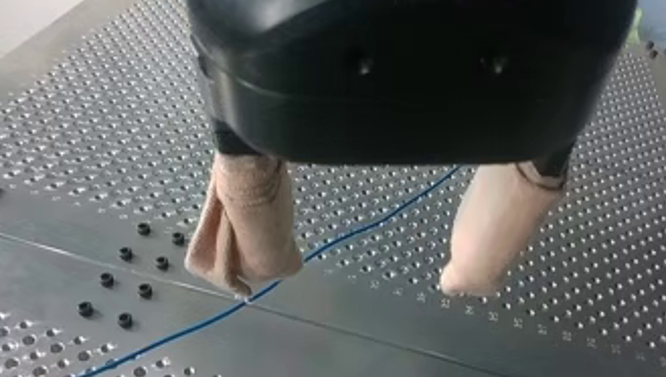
Give the 3D distance separating the spot at 81,148 and the spot at 177,351.
A) 25.1 cm
B) 35.7 cm
A
Distance of the spot at 122,51 from the lens?
A) 44.3 cm
B) 26.8 cm
C) 120.7 cm
D) 73.1 cm
D
Camera-to-spot at 330,343 range?
A) 27.3 cm
B) 45.0 cm
B
Please report the distance between the lens and the spot at 126,195.
A) 26.8 cm
B) 13.2 cm
C) 6.5 cm
D) 54.2 cm
D
How far apart, point to point, are the spot at 393,329 and the spot at 122,51?
A) 47.5 cm
B) 26.9 cm
A
Estimate the camera's range to the spot at 81,148.
A) 35.3 cm
B) 96.4 cm
C) 58.3 cm
C
